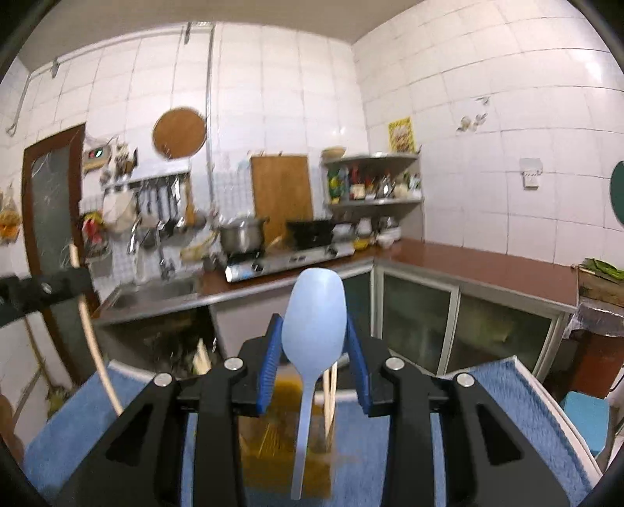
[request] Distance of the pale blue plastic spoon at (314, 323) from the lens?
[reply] 4.6 inches
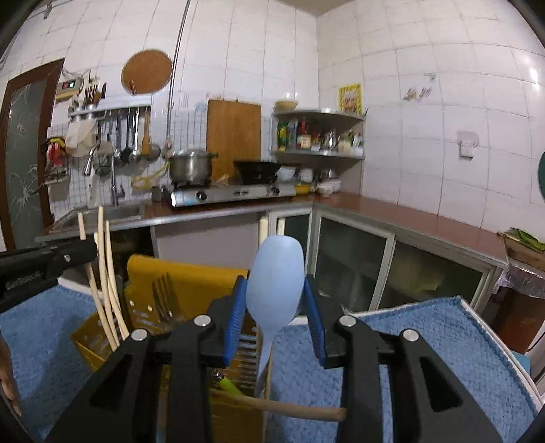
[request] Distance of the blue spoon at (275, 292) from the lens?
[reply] 4.4 inches
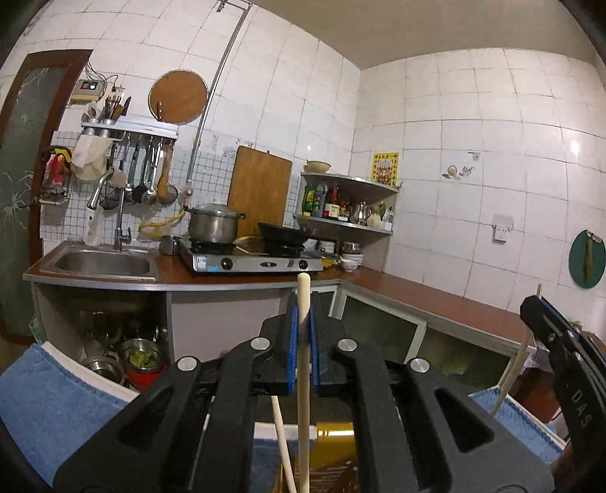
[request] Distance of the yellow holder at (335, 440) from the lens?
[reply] 5.0 inches
